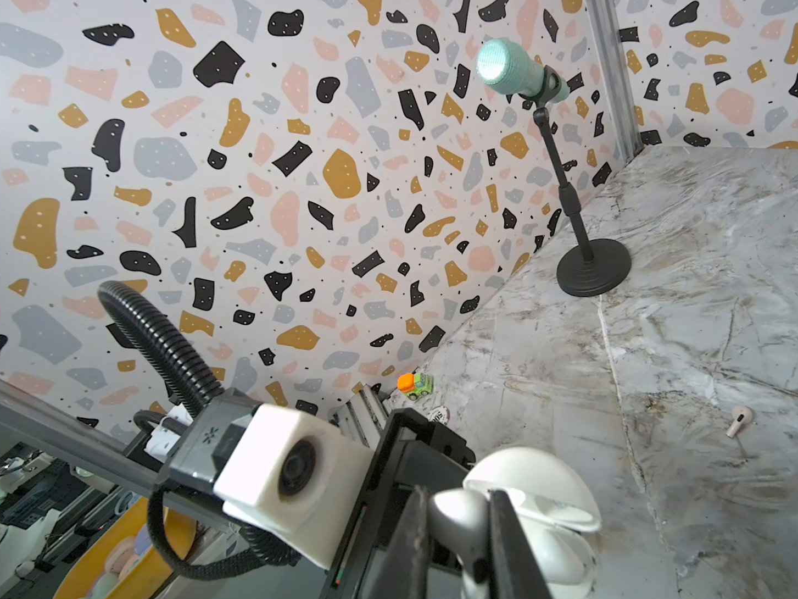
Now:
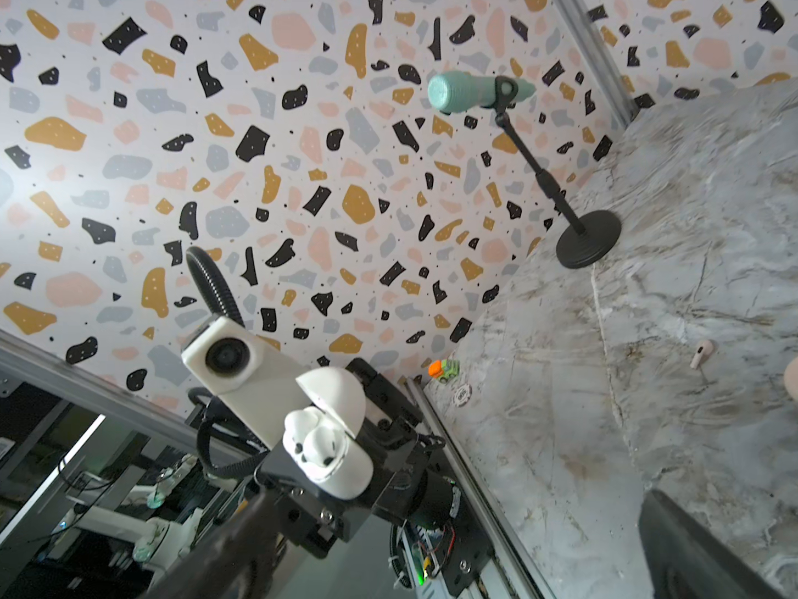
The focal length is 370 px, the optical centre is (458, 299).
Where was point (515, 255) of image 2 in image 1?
[501, 267]
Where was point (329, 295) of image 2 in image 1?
[287, 277]
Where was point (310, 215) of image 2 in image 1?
[280, 174]
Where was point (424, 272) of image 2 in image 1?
[404, 269]
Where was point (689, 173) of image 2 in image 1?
[706, 220]
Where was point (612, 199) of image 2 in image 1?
[619, 230]
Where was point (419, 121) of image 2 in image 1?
[429, 95]
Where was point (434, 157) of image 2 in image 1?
[437, 141]
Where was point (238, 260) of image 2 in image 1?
[173, 210]
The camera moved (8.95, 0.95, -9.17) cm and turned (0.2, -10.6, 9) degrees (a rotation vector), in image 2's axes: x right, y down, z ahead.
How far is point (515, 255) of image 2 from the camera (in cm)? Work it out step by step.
In image 1: (501, 267)
Lens distortion: small
Without the rotation = (501, 267) rotated by (-0.2, 10.6, -9) degrees = (567, 255)
Shift in x = 567 − 515 = 52 px
Pixels from centre = 567 − 458 = 109 px
Depth = (focal length × move right − pixels from centre × move ahead) / shift = (370 × 8.95 − 109 × (-9.17)) / 52 = (3311.5 − (-999.53)) / 52 = 4311.03 / 52 = 82.9 cm
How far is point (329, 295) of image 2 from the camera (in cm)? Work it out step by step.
In image 1: (287, 277)
Lens distortion: small
Without the rotation = (287, 277) rotated by (-0.2, 10.6, -9) degrees = (363, 300)
Shift in x = 363 − 329 = 34 px
Pixels from centre = 363 − 458 = -95 px
Depth = (focal length × move right − pixels from centre × move ahead) / shift = (370 × 8.95 − (-95) × (-9.17)) / 34 = (3311.5 − 871.15) / 34 = 2440.35 / 34 = 71.8 cm
